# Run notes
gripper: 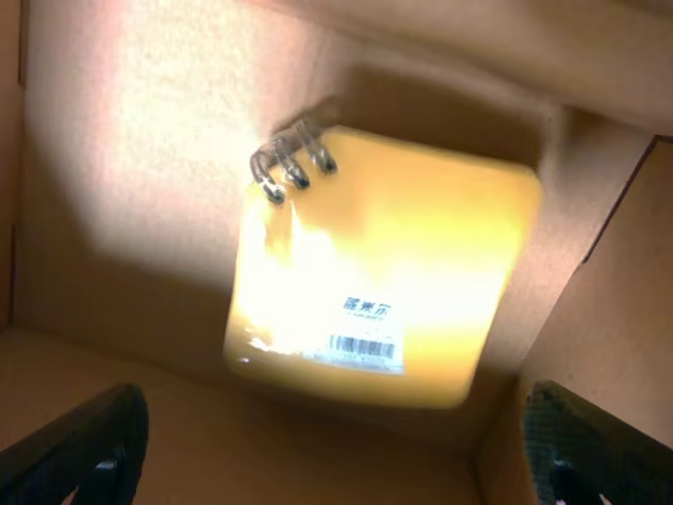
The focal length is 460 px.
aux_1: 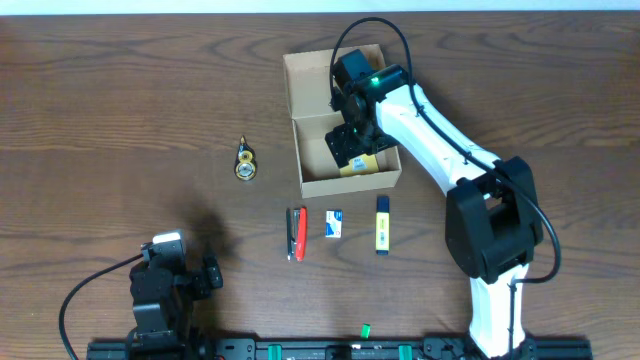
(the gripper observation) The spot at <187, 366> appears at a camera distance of 167 millimetres.
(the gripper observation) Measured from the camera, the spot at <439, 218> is 123 millimetres away.
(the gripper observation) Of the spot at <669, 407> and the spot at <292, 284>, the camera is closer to the spot at <669, 407>.
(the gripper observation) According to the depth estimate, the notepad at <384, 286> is 131 millimetres from the camera.
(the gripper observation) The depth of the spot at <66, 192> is 145 millimetres.
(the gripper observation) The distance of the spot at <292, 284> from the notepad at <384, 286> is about 27 millimetres.
